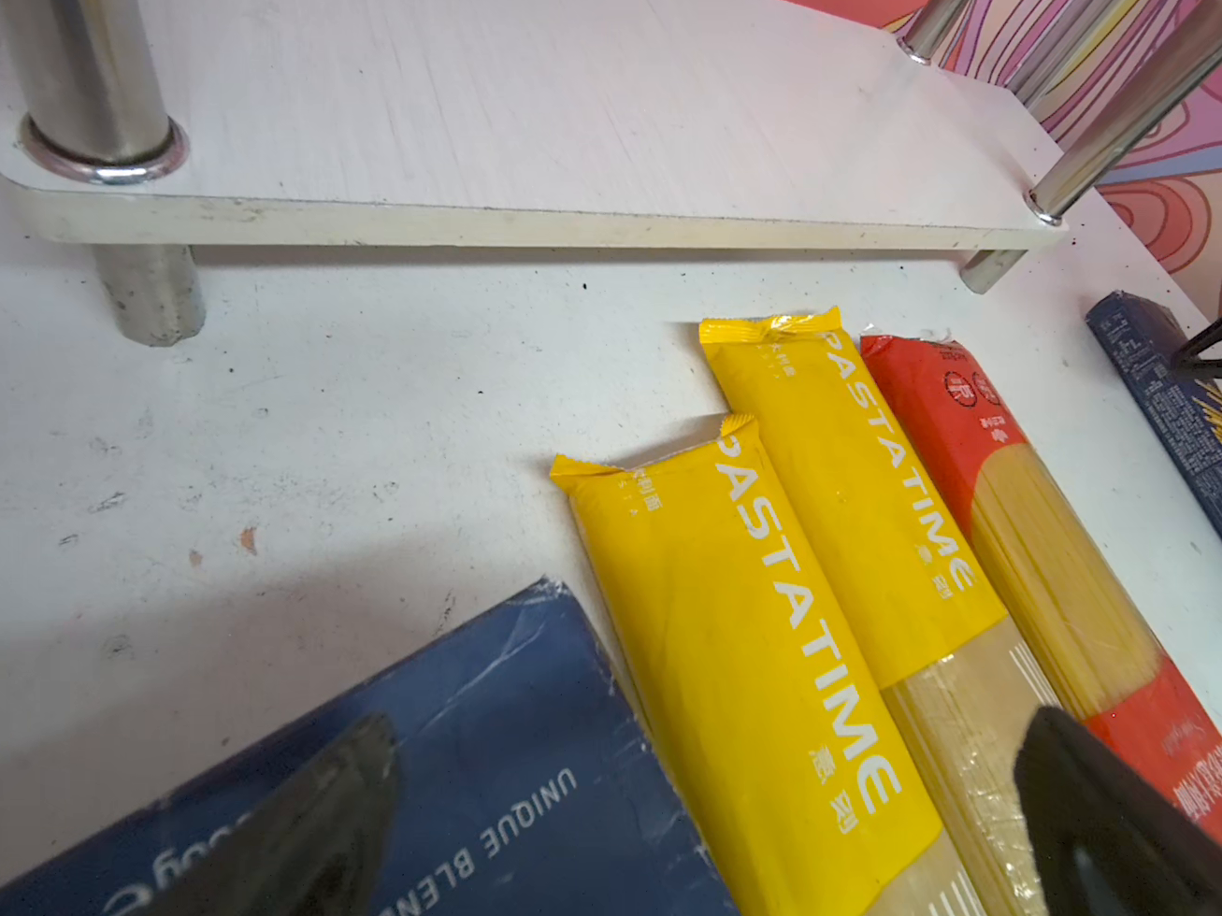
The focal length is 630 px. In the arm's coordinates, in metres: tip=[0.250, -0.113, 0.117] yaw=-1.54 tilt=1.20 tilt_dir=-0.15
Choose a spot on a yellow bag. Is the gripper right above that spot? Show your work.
Yellow bag: at (764, 710)
Spot straight below the gripper: (614, 800)
Error right in the picture ≈ 0.060 m
Error up in the picture ≈ 0.031 m
Picture right, in the arm's axes = (cos(yaw), sin(yaw)) = (cos(-1.54), sin(-1.54)) = (0.031, -1.000)
Picture up, in the arm's axes = (-sin(yaw), cos(yaw)) = (1.000, 0.031)
Move = error right · picture right + error up · picture up = 0.060 · (0.031, -1.000) + 0.031 · (1.000, 0.031) = (0.033, -0.059) m
New position = tip + move = (0.250, -0.113) + (0.033, -0.059) = (0.283, -0.172) m
Distance to move = √(0.033² + (-0.059)²) = 0.068 m
Lined up (within 0.02 m)? 0.068 ≥ 0.02, so no
